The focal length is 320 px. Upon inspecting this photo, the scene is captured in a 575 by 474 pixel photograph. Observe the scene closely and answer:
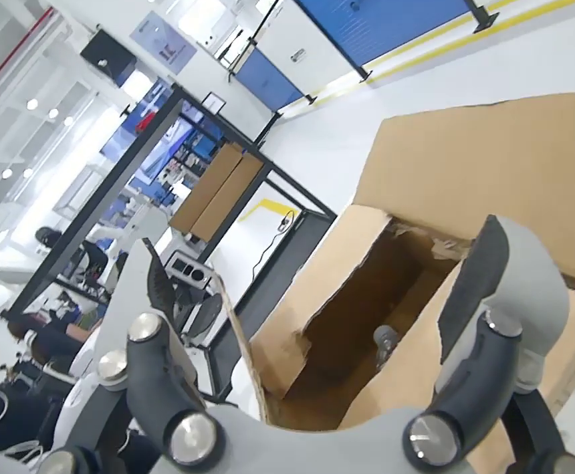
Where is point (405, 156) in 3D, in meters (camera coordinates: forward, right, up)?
(0.345, 0.128, 0.084)

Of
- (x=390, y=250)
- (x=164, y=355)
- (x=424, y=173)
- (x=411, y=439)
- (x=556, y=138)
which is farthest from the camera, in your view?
(x=390, y=250)

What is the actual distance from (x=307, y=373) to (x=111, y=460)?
1.359ft

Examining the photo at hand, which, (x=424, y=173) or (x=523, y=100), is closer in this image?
(x=523, y=100)

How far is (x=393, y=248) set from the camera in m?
0.448

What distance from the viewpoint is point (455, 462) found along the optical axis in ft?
0.182

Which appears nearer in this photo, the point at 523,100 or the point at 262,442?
the point at 262,442

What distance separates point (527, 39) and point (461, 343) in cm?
207.8

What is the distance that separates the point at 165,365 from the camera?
0.076 m

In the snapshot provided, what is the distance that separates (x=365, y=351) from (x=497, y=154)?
0.358 meters

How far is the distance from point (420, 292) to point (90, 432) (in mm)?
454

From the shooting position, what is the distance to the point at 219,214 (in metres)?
0.955

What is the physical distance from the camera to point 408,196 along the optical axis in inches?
12.65

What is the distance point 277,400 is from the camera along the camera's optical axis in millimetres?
366

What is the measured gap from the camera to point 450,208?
0.263 metres

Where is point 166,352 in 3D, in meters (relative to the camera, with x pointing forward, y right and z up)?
(0.078, -0.027, -0.026)

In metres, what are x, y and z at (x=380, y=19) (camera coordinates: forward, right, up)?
(2.220, 0.675, 1.610)

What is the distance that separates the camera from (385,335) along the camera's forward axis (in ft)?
1.448

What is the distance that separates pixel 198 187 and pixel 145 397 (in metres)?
0.930

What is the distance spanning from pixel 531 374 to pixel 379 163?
349 mm

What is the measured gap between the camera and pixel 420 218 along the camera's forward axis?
0.966 ft

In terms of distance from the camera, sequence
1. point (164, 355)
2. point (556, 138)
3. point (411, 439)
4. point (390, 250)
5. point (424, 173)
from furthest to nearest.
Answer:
point (390, 250)
point (424, 173)
point (556, 138)
point (164, 355)
point (411, 439)
